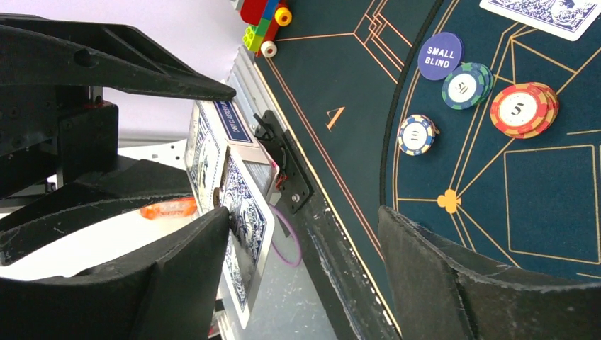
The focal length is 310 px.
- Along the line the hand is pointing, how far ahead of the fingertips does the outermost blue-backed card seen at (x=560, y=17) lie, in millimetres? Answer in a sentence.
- The forward distance from the fingertips along the tool axis to the outermost blue-backed card seen at (x=560, y=17) is 168 mm.
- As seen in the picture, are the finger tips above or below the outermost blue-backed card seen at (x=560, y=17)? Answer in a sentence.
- In the picture, the finger tips are below the outermost blue-backed card seen at (x=560, y=17).
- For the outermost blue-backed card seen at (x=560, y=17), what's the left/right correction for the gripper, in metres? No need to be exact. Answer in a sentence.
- Measured left/right from the fingertips, the outermost blue-backed card seen at (x=560, y=17) sits 0.20 m to the right.
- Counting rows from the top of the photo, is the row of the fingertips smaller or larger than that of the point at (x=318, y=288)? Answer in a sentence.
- The row number is smaller for the fingertips.
